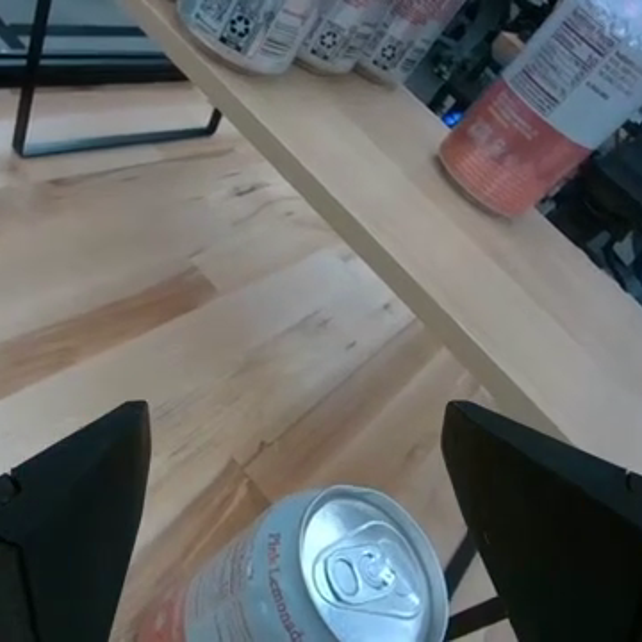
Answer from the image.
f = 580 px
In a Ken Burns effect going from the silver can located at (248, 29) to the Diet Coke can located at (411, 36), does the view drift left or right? right
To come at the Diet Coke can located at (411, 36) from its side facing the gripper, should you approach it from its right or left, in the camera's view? left
